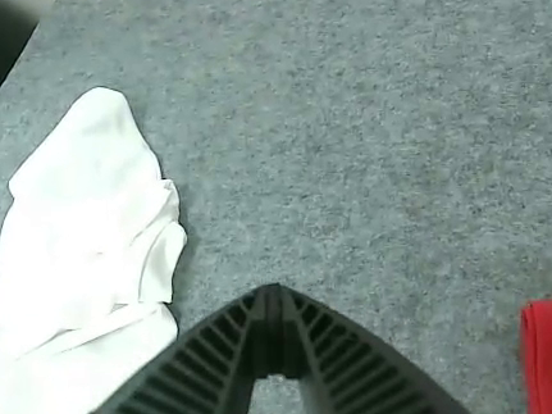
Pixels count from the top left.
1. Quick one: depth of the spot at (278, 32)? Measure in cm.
The spot at (278, 32) appears at a camera distance of 44.6cm.
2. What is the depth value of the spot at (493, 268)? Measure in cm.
Relative to the camera, the spot at (493, 268) sits at a depth of 29.1cm.
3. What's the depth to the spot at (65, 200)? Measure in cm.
The spot at (65, 200) lies at roughly 39.8cm from the camera.
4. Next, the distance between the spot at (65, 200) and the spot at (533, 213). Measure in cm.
The spot at (533, 213) lies at a distance from the spot at (65, 200) of about 29.4cm.
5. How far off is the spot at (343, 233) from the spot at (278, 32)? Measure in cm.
The distance from the spot at (278, 32) to the spot at (343, 233) is 19.2cm.
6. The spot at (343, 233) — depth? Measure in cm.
The camera's distance to the spot at (343, 233) comes out to 33.2cm.
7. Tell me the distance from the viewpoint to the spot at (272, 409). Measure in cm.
The range from the camera to the spot at (272, 409) is 29.3cm.
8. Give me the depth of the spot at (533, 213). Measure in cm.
The scene depth at the spot at (533, 213) is 30.0cm.
